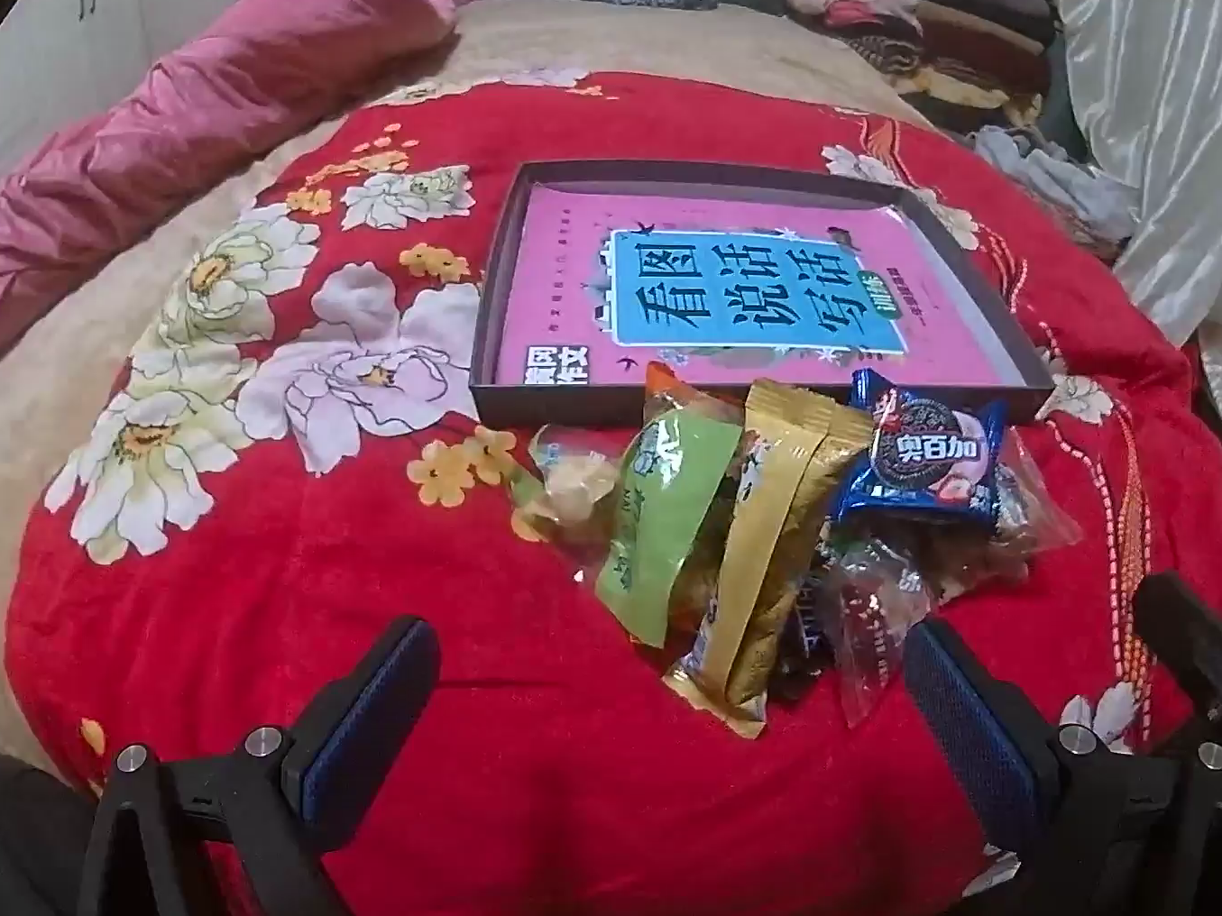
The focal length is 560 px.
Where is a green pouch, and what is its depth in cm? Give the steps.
Position in the image: (675, 463)
Edges: (618, 619), (695, 413)
Apparent size = sqrt((695 - 618)**2 + (619 - 413)**2) = 220 px
Actual size ~ 7.7 cm
Distance from the camera = focal length * actual size / apparent size = 560 * 7.7 / 220 = 19.6 cm
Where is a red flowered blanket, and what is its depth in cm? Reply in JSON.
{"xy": [274, 488], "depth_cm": 20.4}
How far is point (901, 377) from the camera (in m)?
0.287
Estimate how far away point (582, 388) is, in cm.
21.7
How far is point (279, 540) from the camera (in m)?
0.196
